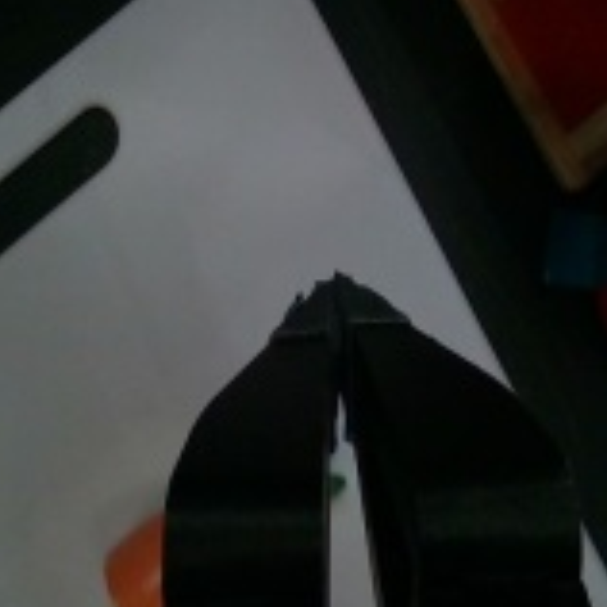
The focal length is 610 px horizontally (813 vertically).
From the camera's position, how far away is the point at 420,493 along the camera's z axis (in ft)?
0.25

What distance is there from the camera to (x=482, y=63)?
0.26 metres

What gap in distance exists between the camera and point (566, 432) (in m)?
0.26

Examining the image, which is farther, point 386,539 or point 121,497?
point 121,497

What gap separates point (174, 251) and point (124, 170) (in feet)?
0.12

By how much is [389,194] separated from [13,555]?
0.629 ft

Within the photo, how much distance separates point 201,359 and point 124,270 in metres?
0.04

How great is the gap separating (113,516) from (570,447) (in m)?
0.19

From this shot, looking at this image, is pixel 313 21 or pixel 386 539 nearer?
pixel 386 539

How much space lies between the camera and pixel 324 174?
10.25 inches

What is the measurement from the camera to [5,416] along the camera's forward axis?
0.25 meters

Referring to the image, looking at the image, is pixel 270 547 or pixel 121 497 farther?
pixel 121 497

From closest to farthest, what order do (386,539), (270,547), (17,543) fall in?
(270,547) < (386,539) < (17,543)

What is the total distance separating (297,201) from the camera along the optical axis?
0.26 metres

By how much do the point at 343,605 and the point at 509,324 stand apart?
11.0cm

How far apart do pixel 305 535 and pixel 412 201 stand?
0.20m

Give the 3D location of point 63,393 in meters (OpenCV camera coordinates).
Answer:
(-0.100, 0.028, 0.255)

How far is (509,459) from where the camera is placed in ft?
0.26

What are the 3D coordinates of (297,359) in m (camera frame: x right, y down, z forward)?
(-0.001, 0.007, 0.103)

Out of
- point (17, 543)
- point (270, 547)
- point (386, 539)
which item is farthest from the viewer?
point (17, 543)

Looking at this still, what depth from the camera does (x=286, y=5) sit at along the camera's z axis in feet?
0.87

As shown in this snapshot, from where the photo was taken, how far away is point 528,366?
25.6cm

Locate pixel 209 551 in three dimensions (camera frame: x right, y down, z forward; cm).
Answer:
(-1.1, 2.2, 7.3)
